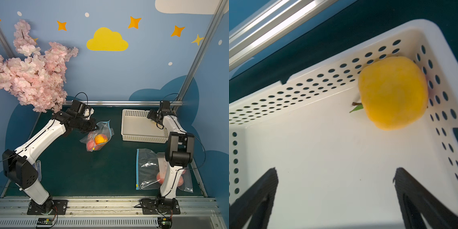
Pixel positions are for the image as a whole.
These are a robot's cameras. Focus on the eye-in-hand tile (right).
how far is the yellow peach seen at (393,94) off the gripper line vertically in the hand cam
Answer in centimeters. A rough figure will do. Format: JSON Positive means up.
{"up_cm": 3}
How far must the end effector move forward until its tips are level with the yellow peach seen at (393,94)? Answer in centimeters. A rough figure will do. Format: JSON
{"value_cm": 6}
How far to the left or right of where the gripper is pointing is the yellow peach seen at (393,94)? Answer in centimeters. A rough figure will do. Format: JSON Use signs: + is right.
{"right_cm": 6}
